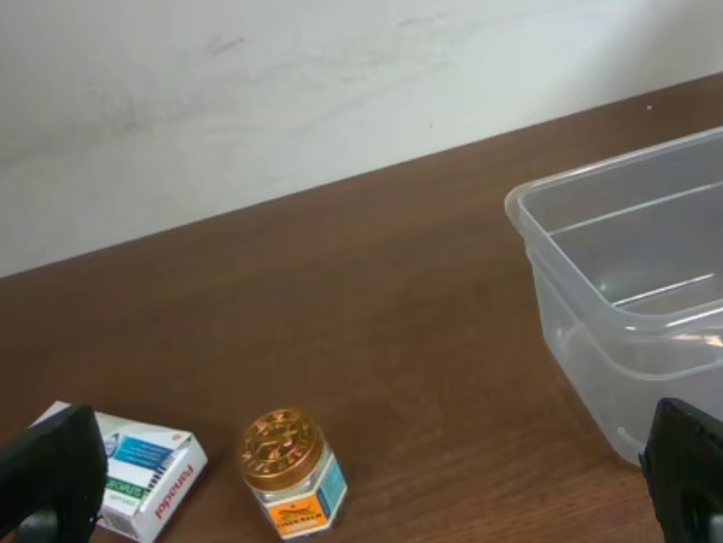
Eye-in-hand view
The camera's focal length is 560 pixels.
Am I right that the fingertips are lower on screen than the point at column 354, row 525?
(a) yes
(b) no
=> (b) no
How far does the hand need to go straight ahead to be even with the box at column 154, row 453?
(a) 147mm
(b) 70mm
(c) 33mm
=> (a) 147mm
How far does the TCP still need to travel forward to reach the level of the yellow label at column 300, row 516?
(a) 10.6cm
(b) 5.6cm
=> (a) 10.6cm
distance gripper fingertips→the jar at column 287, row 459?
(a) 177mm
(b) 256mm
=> (a) 177mm
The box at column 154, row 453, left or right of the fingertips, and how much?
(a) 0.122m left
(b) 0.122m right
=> (a) 0.122m left
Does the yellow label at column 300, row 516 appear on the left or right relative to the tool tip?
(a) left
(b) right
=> (a) left
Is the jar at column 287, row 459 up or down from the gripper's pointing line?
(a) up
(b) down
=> (b) down
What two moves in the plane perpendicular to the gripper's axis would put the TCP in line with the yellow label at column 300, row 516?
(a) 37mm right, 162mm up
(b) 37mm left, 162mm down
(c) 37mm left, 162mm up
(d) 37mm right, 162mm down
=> (b) 37mm left, 162mm down
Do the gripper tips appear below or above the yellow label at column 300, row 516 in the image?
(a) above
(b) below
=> (a) above
